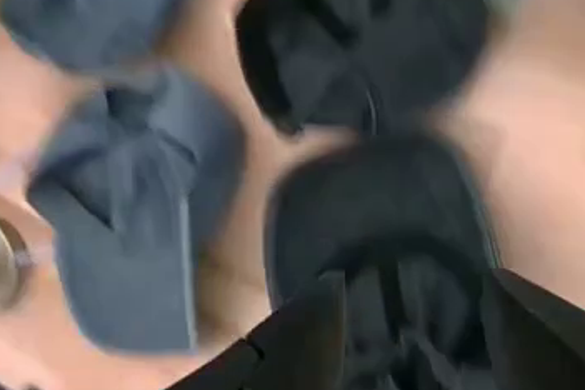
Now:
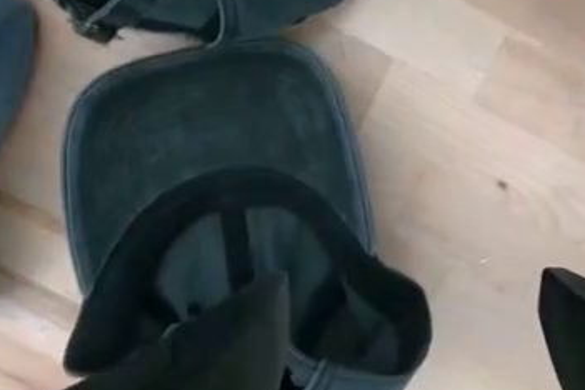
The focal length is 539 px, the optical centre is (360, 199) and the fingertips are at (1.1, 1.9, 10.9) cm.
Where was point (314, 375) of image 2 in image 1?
[457, 385]
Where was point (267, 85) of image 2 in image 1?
[410, 163]
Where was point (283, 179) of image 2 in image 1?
[425, 234]
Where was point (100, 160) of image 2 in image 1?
[290, 230]
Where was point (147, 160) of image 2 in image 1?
[323, 228]
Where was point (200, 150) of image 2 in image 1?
[362, 217]
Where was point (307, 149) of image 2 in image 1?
[443, 209]
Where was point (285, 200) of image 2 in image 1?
[428, 251]
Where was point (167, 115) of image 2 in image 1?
[337, 193]
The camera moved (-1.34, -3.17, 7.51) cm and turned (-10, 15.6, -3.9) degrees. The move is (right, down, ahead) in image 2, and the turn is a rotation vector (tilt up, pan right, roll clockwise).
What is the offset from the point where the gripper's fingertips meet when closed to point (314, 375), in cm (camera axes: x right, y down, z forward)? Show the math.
In image 1: (457, 385)
Lens distortion: small
With the camera's turn undone = (457, 385) rotated by (10, -15.6, 3.9) degrees = (299, 284)
Disparity in y = 284 - 375 = -91 px
Pixels from centre = 284 - 199 = 85 px
Depth = (focal length × move down - pixels from centre × move ahead) / disparity = (539 × (-3.17) - 85 × 7.51) / (-91) = (-1708.63 - 638.35) / (-91) = -2346.98 / (-91) = 25.8 cm
Right of the camera = (x - centre x) × depth / focal length = (314 - 360) × 25.8 / 539 = -2.2 cm
Down from the camera = (y - centre y) × depth / focal length = (375 - 199) × 25.8 / 539 = 8.4 cm
From the fingertips = (right, down, depth) - fingertips = (-2.2, 8.4, 25.8) - (1.1, 1.9, 10.9) = (-3.3, 6.5, 14.9) cm
Is that point where the fingertips would close? no
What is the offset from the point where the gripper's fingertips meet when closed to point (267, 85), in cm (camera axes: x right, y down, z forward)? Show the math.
In image 1: (410, 163)
Lens distortion: small
With the camera's turn undone = (410, 163) rotated by (10, -15.6, 3.9) degrees = (267, 63)
Disparity in y = 63 - 85 = -22 px
Pixels from centre = 63 - 199 = -136 px
Depth = (focal length × move down - pixels from centre × move ahead) / disparity = (539 × (-3.17) - (-136) × 7.51) / (-22) = (-1708.63 - (-1021.36)) / (-22) = -687.27 / (-22) = 31.2 cm
Right of the camera = (x - centre x) × depth / focal length = (267 - 360) × 31.2 / 539 = -5.4 cm
Down from the camera = (y - centre y) × depth / focal length = (85 - 199) × 31.2 / 539 = -6.6 cm
From the fingertips = (right, down, depth) - fingertips = (-5.4, -6.6, 31.2) - (1.1, 1.9, 10.9) = (-6.5, -8.5, 20.3) cm
Is that point where the fingertips would close? no
